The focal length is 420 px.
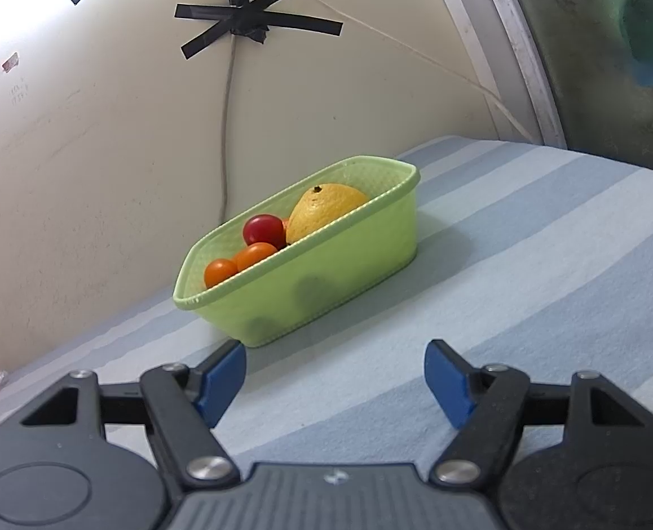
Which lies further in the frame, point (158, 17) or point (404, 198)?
point (158, 17)

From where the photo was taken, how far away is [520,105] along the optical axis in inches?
18.85

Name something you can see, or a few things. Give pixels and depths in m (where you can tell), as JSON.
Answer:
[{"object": "yellow lemon", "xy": [326, 211]}, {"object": "wall", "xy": [237, 111], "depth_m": 0.475}, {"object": "light green basket", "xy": [344, 275], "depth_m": 0.244}, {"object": "red tomato", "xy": [262, 229], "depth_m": 0.297}]

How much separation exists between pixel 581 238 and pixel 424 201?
0.522ft

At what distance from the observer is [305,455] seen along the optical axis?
0.16 m

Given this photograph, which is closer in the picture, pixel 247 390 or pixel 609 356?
pixel 609 356

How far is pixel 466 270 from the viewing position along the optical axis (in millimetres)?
222

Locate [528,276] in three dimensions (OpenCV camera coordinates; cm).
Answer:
(9.8, 0.6, 19.0)

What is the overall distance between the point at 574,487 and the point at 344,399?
0.456ft

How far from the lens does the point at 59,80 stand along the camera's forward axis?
42.0 centimetres

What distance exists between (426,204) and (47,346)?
0.58 meters

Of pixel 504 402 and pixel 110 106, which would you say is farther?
pixel 110 106

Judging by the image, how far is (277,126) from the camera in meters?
0.49

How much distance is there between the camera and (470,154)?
1.282 feet

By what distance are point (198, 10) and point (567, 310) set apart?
487mm

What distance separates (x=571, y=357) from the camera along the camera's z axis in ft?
0.45

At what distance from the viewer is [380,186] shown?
315mm

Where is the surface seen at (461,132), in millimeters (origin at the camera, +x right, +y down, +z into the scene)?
(180, -177, 523)
